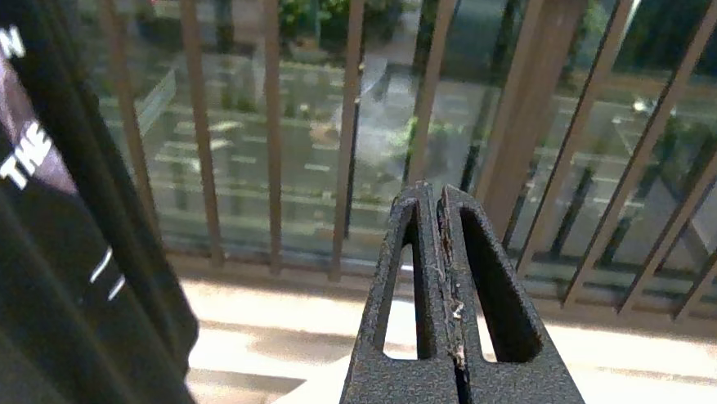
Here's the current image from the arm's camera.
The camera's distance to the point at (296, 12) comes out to 32 inches.
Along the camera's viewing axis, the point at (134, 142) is 39 inches out.
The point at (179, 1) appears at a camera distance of 32 inches.
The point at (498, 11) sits 31 inches from the camera.
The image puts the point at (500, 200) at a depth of 39 inches.
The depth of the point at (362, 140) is 37 inches.
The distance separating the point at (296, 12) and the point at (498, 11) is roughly 12 inches.
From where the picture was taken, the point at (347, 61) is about 33 inches away.
